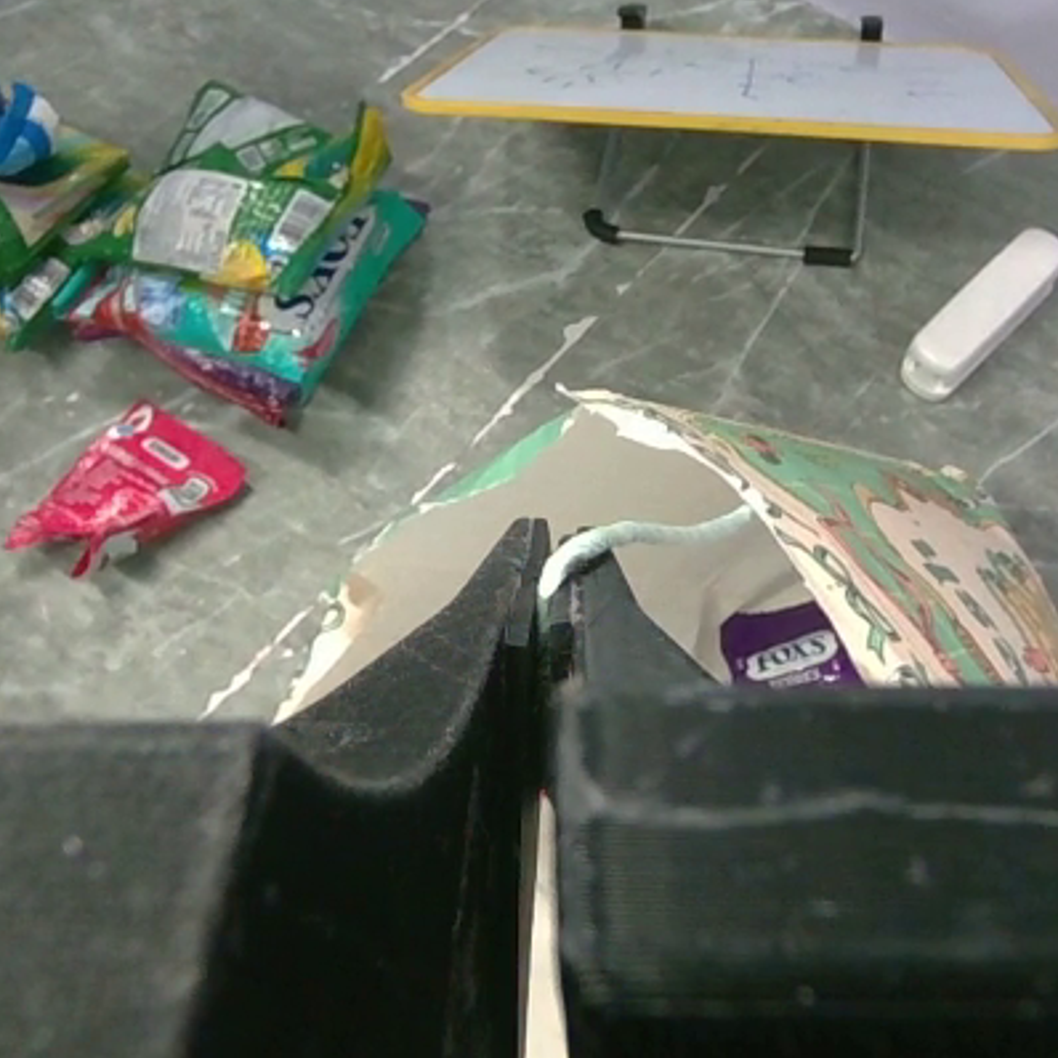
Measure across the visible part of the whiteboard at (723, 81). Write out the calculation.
True span: about 29.5 cm
Opposite edges: (446, 66), (1041, 100)
Span in the image = sqrt((1041 - 446)^2 + (100 - 66)^2) = 596 px
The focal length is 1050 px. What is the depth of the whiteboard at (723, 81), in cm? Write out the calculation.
Distance from the camera = focal length * true span / span in the image = 1050 * 29.5 / 596 = 52.0 cm
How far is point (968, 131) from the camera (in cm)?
44.3
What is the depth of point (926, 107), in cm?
48.3
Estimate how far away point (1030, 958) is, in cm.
3.7
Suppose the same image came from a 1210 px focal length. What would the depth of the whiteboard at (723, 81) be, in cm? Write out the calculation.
Distance from the camera = focal length * true span / span in the image = 1210 * 29.5 / 596 = 59.9 cm
